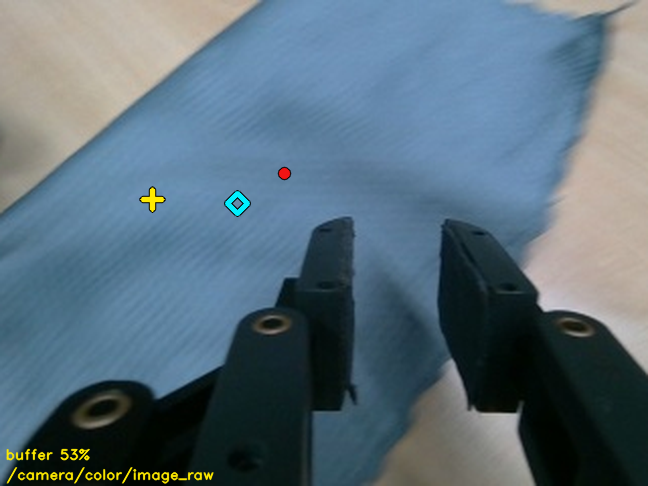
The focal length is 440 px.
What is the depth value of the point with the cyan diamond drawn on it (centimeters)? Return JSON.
{"estimate_cm": 12.5}
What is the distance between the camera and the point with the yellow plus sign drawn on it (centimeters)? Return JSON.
{"estimate_cm": 13.6}
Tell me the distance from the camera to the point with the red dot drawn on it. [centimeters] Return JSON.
{"estimate_cm": 14.1}
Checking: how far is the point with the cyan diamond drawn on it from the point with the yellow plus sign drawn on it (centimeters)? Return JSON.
{"estimate_cm": 3.0}
